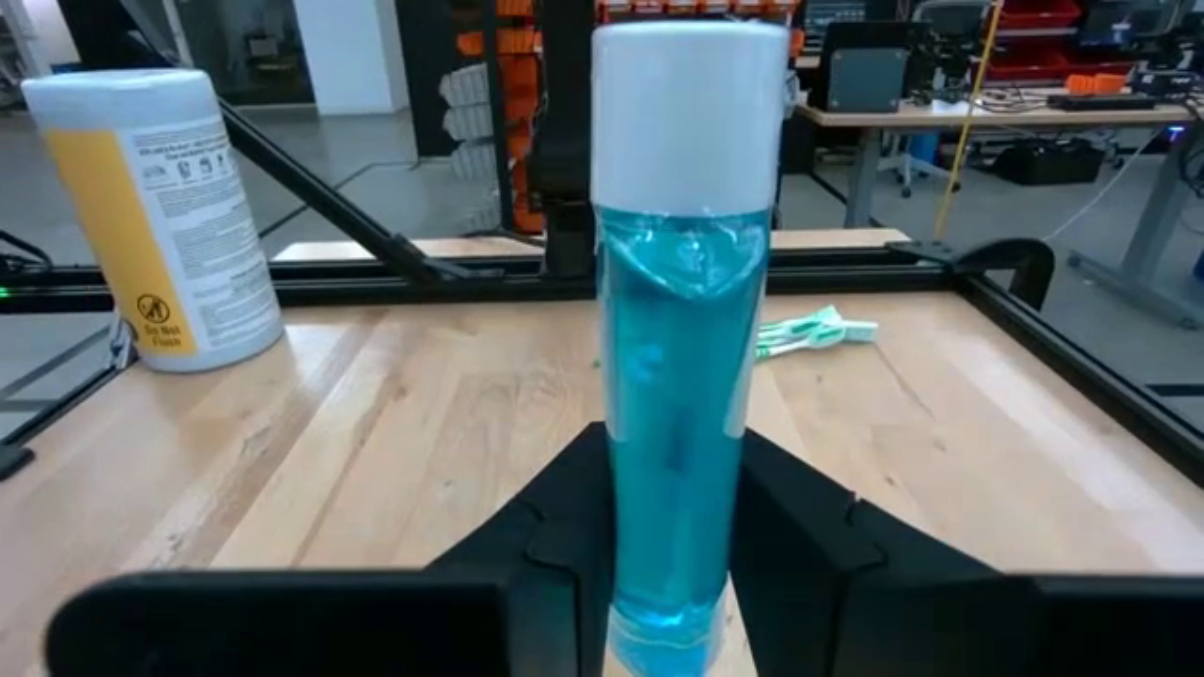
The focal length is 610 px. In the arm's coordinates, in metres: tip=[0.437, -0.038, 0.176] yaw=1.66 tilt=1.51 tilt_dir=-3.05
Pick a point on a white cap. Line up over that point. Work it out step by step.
White cap: at (689, 119)
Going straight down, the gripper lands: below the image
Offset right in the image ≈ 0.001 m
Offset up in the image ≈ -0.022 m, ignoring height (the point only appears above the landing spot because of the viewpoint)
Image right, in the arm's axes = (cos(yaw), sin(yaw)) = (cos(1.66), sin(1.66)) = (-0.089, 0.996)
Image up, in the arm's axes = (-sin(yaw), cos(yaw)) = (-0.996, -0.089)
Move = offset right × image right + offset up × image up = 0.001 × (-0.089, 0.996) + (-0.022) × (-0.996, -0.089) = (0.022, 0.003) m
New position = tip + move = (0.437, -0.038) + (0.022, 0.003) = (0.459, -0.035) m
Distance to move = √(0.022² + 0.003²) = 0.022 m
Lined up to begin with (within 0.02 m)? 0.022 ≥ 0.02, so no
